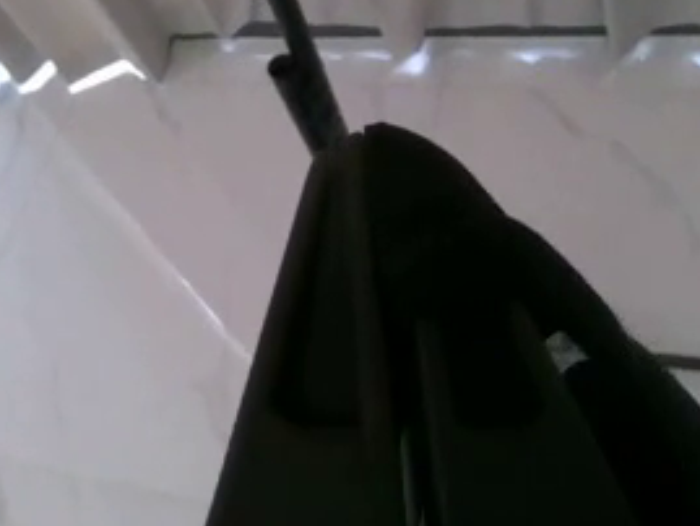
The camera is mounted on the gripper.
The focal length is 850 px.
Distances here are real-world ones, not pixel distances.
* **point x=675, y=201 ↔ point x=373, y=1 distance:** 2ft.
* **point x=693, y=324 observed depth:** 4ft.
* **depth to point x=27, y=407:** 5ft.
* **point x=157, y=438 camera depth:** 4ft.
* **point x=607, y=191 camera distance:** 5ft.
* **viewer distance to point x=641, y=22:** 5ft.
